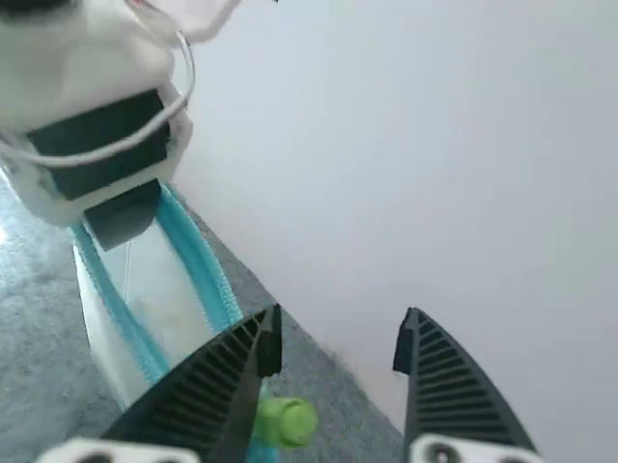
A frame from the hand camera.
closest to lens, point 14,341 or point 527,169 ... Point 14,341
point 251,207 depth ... 52.0 centimetres
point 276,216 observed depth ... 50.5 centimetres
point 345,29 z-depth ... 44.2 centimetres
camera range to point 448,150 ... 41.0 centimetres
